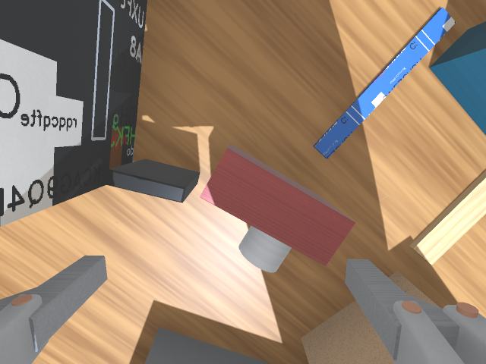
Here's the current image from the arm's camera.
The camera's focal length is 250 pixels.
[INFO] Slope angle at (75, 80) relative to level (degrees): 90°
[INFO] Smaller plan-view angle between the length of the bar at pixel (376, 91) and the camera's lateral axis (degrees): 48°
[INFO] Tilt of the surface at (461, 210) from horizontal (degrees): 0°
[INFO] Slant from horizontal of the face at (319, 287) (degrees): 0°
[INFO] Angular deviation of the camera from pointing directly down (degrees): 11°
